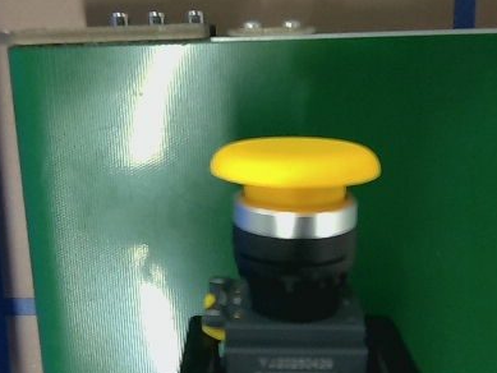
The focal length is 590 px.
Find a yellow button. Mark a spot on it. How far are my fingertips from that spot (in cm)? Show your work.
Where the fingertips would meet: pixel (299, 350), depth ≈ 16.0 cm
Yellow button: pixel (299, 174), depth ≈ 13.3 cm
Ahead = object depth − fingertip depth = 13.3 − 16.0 = -2.7 cm
Right of the fingertips ≈ -0.2 cm
Down from the fingertips ≈ -4.9 cm
Straight-line distance = √(ahead² + right² + down²) = √((-2.7)² + (-0.2)² + (-4.9)²) = 5.6 cm
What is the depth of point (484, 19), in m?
0.277
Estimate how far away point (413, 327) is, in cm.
23.4
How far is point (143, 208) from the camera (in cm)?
23.1
